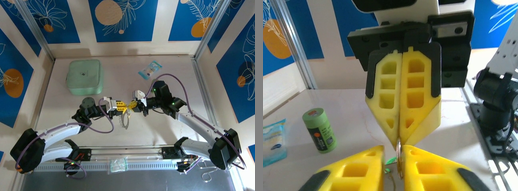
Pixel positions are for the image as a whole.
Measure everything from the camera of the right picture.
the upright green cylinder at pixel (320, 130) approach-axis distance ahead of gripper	21.9 centimeters.
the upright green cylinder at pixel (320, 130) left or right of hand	Left.
